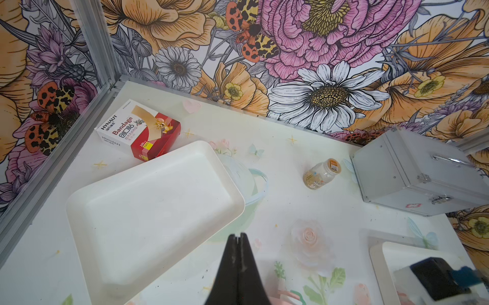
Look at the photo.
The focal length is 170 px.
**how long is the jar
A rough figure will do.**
10 centimeters

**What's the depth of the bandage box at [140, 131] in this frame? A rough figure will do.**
37 centimeters

